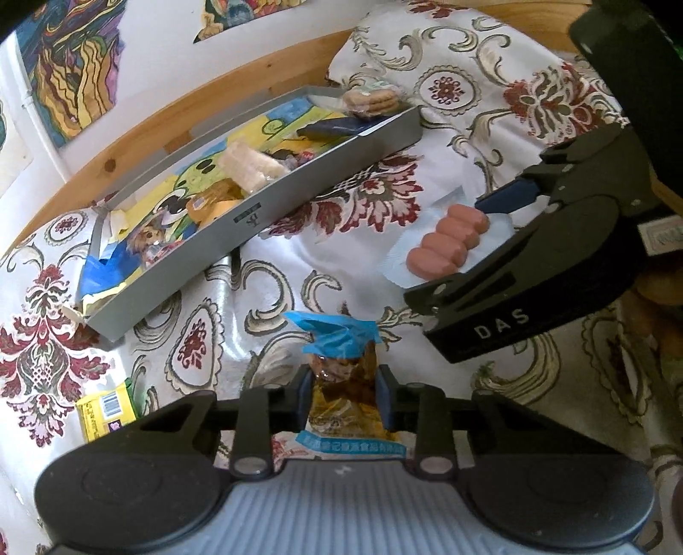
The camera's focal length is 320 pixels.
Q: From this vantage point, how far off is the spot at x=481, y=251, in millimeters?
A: That's 183 millimeters.
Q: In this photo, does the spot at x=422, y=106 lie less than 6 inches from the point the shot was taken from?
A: No
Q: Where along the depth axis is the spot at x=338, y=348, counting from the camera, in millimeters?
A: 148 millimeters.
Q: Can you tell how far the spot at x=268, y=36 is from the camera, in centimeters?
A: It's about 40.5 centimeters away.
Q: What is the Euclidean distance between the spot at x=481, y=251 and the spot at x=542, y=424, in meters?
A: 0.134 meters or so.
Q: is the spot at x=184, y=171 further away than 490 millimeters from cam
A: No
